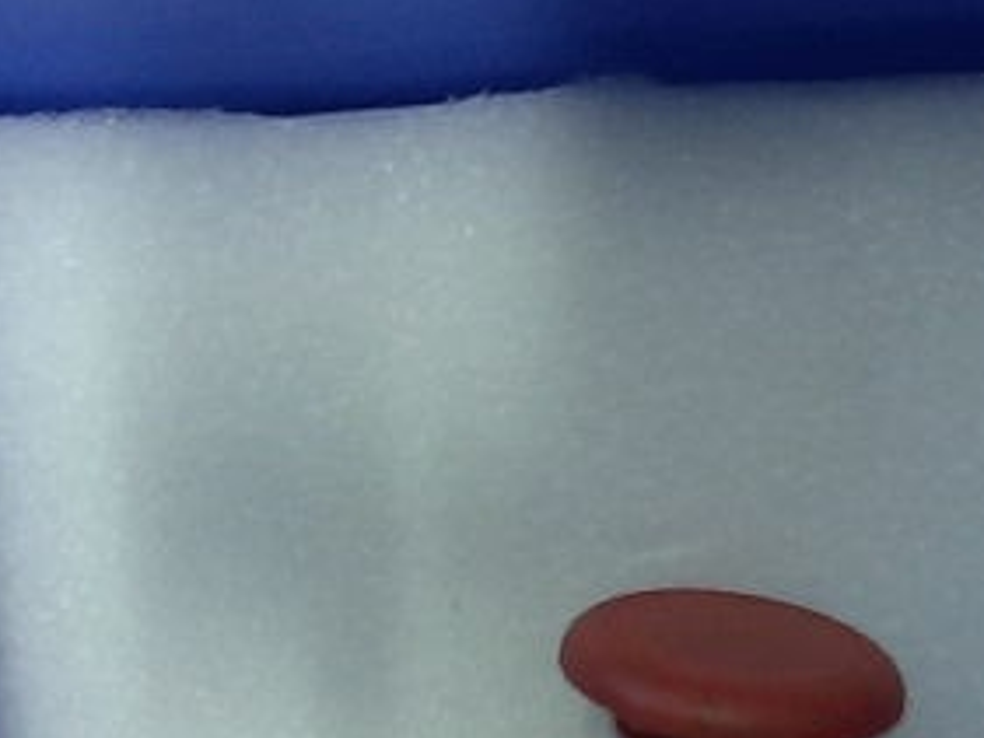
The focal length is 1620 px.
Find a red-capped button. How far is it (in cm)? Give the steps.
Pixel: (723, 683)
Edge pixels: (563, 661), (903, 709)
Size in pixels = √((903 - 563)² + (709 - 661)²) = 343 px
Physical size ≈ 3.5 cm
Depth = focal length · physical size / size in pixels = 1620 · 3.5 / 343 = 16.5 cm
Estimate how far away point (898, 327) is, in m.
0.188
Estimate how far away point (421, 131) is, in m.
0.186
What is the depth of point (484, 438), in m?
0.191
